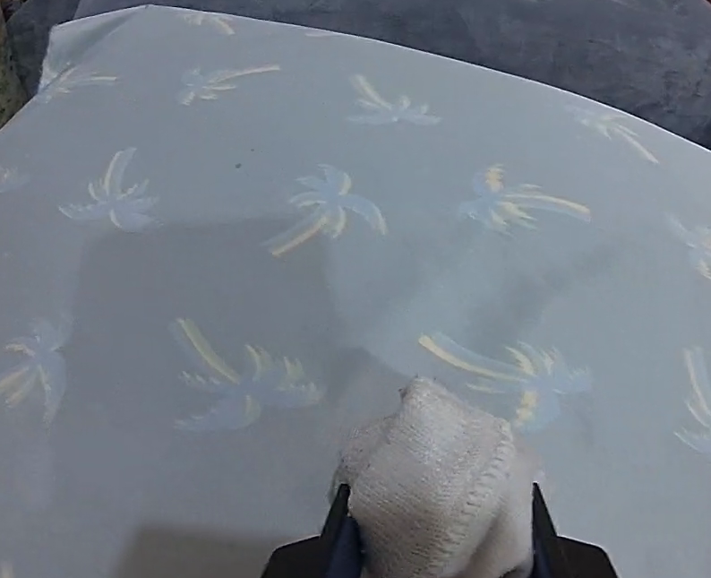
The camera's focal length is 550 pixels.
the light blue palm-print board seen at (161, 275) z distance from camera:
19 centimetres.
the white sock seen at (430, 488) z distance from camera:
9 centimetres.
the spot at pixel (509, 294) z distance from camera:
19 centimetres.
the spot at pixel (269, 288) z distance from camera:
19 centimetres.
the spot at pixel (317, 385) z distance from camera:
17 centimetres.
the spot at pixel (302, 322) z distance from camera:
18 centimetres.
